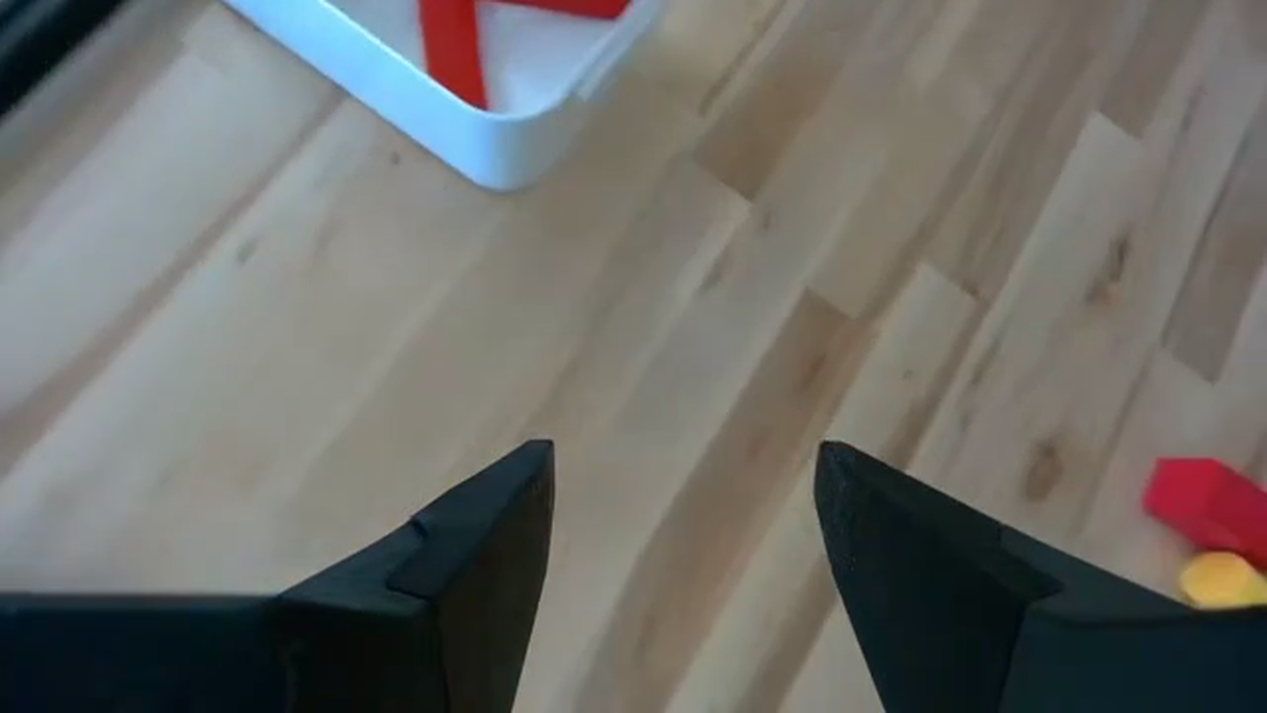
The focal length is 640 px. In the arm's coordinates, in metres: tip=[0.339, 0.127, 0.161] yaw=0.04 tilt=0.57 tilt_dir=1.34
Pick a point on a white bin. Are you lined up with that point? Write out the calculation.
White bin: pixel (557, 56)
Going straight down, the gripper lands at: (596, 484)
Error right in the image ≈ -0.021 m
Error up in the image ≈ 0.199 m
Image right, in the arm's axes = (cos(yaw), sin(yaw)) = (cos(0.04), sin(0.04)) = (0.999, 0.040)
Image up, in the arm's axes = (-sin(yaw), cos(yaw)) = (-0.040, 0.999)
Move = error right * image right + error up * image up = -0.021 * (0.999, 0.040) + 0.199 * (-0.040, 0.999) = (-0.029, 0.198) m
New position = tip + move = (0.339, 0.127) + (-0.029, 0.198) = (0.310, 0.325) m
Length of the move = sqrt((-0.029)^2 + 0.198^2) = 0.200 m
Lined up (within 0.02 m)? 0.200 >= 0.02, so no
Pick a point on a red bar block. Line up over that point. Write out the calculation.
Red bar block: pixel (1202, 498)
Going straight down, the gripper lands at: (596, 484)
Error right in the image ≈ 0.285 m
Error up in the image ≈ -0.008 m
Image right, in the arm's axes = (cos(yaw), sin(yaw)) = (cos(0.04), sin(0.04)) = (0.999, 0.040)
Image up, in the arm's axes = (-sin(yaw), cos(yaw)) = (-0.040, 0.999)
Move = error right * image right + error up * image up = 0.285 * (0.999, 0.040) + (-0.008) * (-0.040, 0.999) = (0.285, 0.003) m
New position = tip + move = (0.339, 0.127) + (0.285, 0.003) = (0.624, 0.130) m
Length of the move = sqrt(0.285^2 + 0.003^2) = 0.285 m
Lined up to begin with (within 0.02 m)? 0.285 >= 0.02, so no
